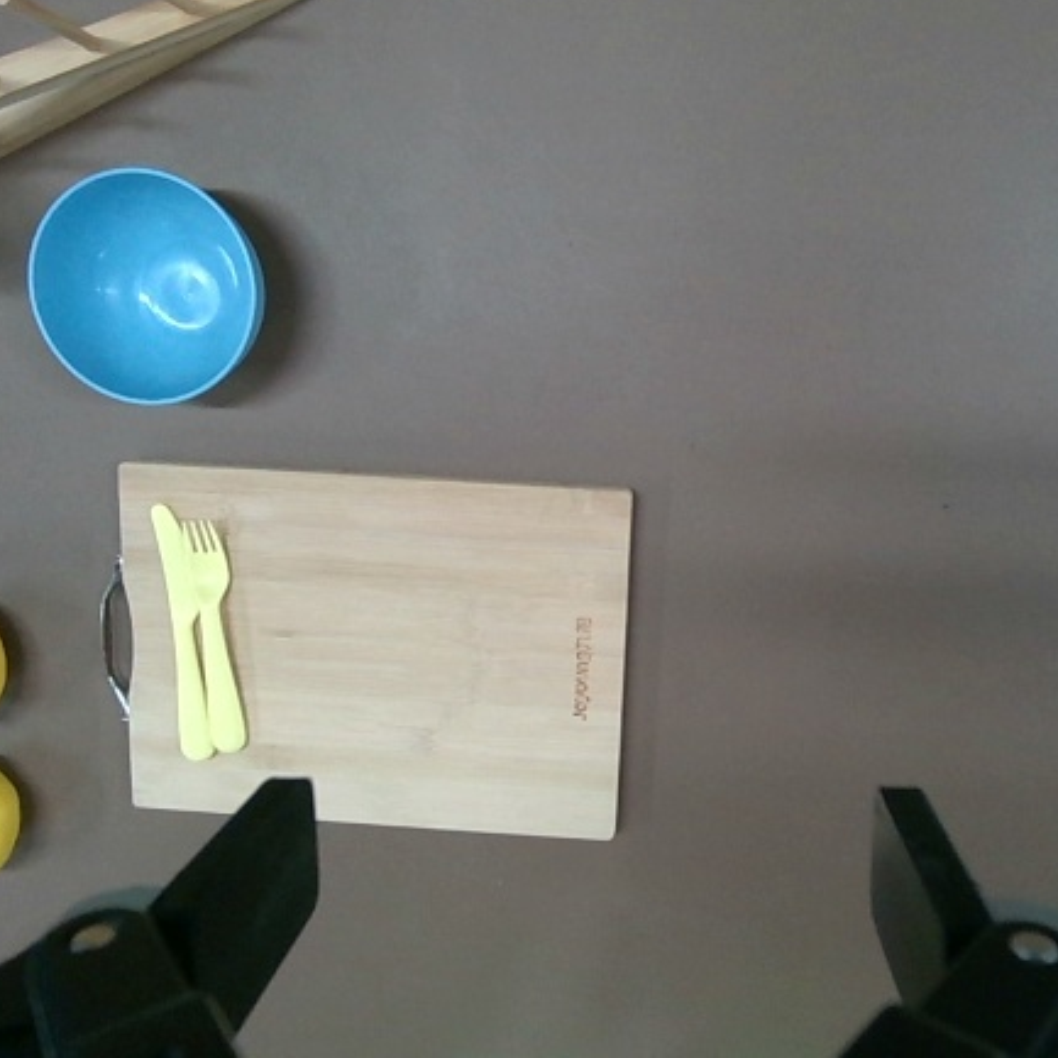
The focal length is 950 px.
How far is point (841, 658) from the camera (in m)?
0.62
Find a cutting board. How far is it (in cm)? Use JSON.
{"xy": [428, 629], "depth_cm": 61.1}
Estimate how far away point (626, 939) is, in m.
0.66
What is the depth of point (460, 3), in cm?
56.4
